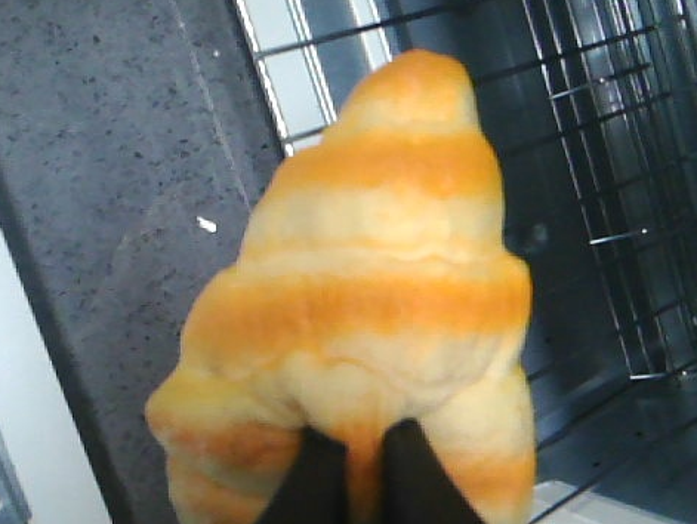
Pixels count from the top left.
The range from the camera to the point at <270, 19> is 237 mm.
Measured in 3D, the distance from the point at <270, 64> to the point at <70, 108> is 66 mm.
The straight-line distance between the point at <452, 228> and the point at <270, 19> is 151 mm.
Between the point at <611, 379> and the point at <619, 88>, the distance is 129 mm.
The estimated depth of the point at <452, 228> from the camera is 111 mm.
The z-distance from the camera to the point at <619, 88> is 321 mm.
